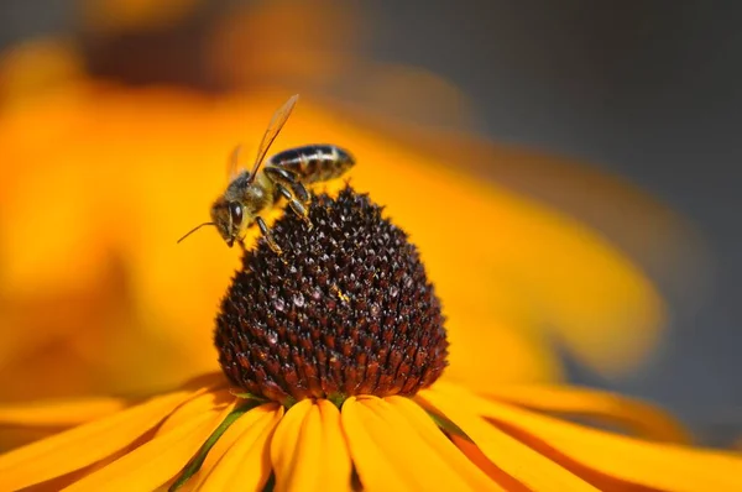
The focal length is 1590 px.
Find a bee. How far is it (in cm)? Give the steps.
Location: (273, 183)
Endpoints: (178, 241), (324, 144)
Apparent span = sqrt((324 - 178)**2 + (241 - 144)**2) = 175 px
Real span ~ 1.5 cm
Depth = focal length * real span / apparent span = 1590 * 1.5 / 175 = 13.6 cm
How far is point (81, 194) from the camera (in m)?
0.19
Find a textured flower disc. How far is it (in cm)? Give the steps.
Location: (333, 310)
Endpoints: (217, 333), (432, 291)
Apparent span = sqrt((432 - 217)**2 + (333 - 291)**2) = 219 px
Real span ~ 1.7 cm
Depth = focal length * real span / apparent span = 1590 * 1.7 / 219 = 12.3 cm
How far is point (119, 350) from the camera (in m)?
0.18
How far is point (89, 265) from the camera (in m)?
0.18
